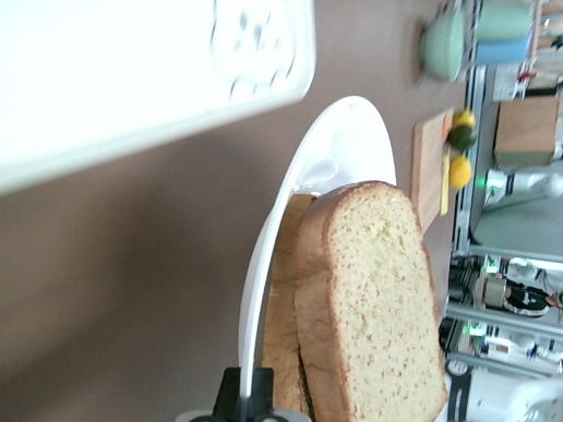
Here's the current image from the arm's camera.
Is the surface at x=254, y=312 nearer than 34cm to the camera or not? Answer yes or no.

Yes

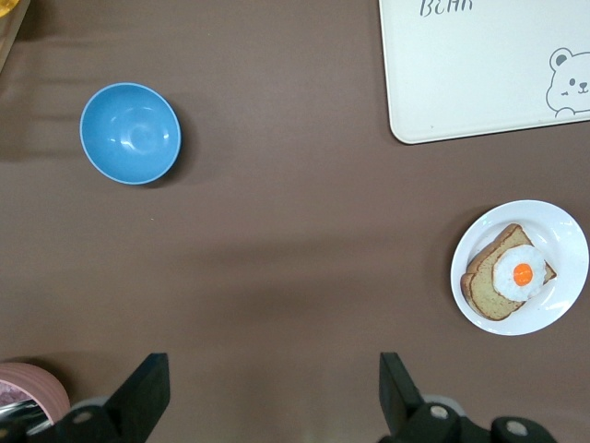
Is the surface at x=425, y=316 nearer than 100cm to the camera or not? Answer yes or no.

Yes

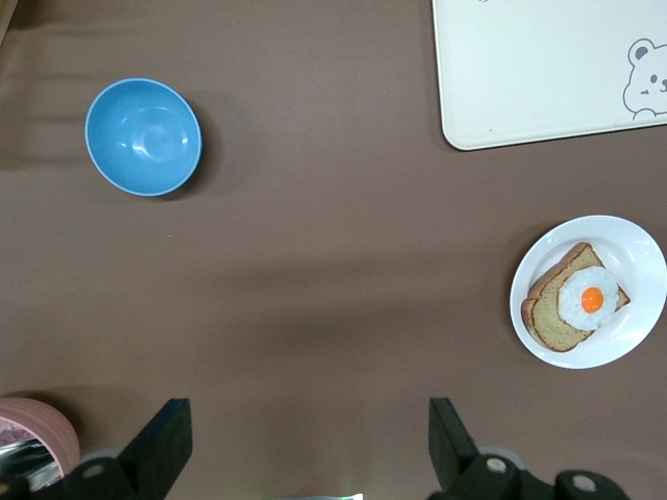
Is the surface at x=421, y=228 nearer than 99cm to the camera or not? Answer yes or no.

Yes

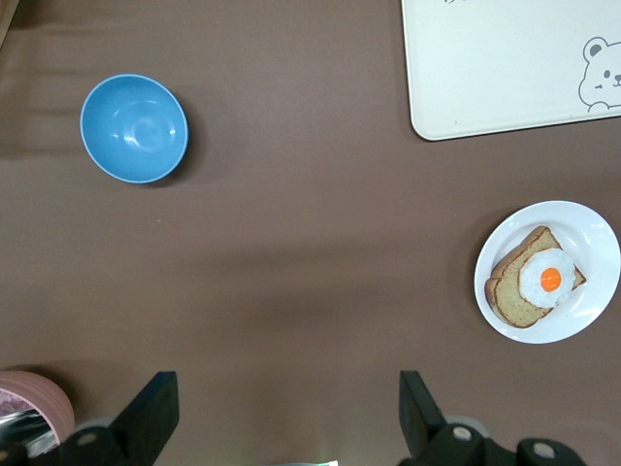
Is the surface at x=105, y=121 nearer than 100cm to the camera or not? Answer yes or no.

Yes

